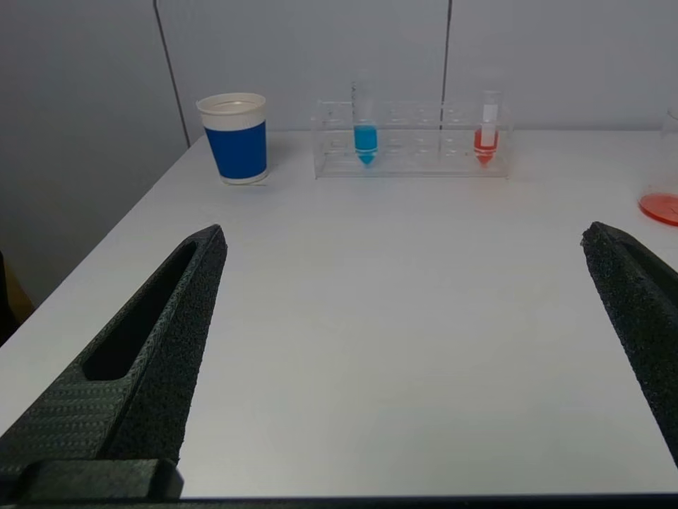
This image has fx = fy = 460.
- Work out how long the blue-and-white paper cup is. [centimetres]
- 11.1 cm
- Would you mind estimating how wide the blue-and-white paper cup is in centimetres?
- 6.5 cm
